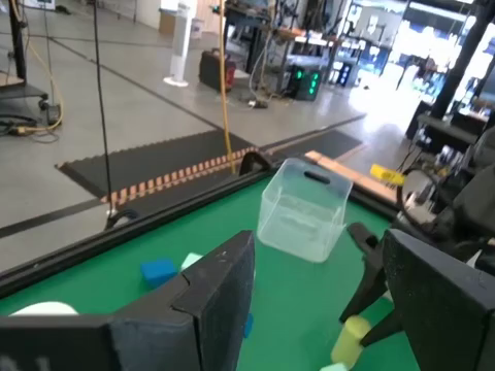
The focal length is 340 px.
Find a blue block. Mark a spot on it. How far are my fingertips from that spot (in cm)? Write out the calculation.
Where the fingertips would meet: at (322, 246), depth ≈ 11.0 cm
Blue block: at (159, 271), depth ≈ 41.9 cm
Forward = object depth - fingertip depth = 41.9 - 11.0 = 30.9 cm
Right of the fingertips ≈ -17.6 cm
Down from the fingertips ≈ 8.6 cm
Straight-line distance = √(forward² + right² + down²) = √(30.9² + (-17.6)² + 8.6²) = 36.6 cm
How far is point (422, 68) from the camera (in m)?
4.455
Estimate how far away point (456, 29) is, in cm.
418.4
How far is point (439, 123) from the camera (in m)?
1.128
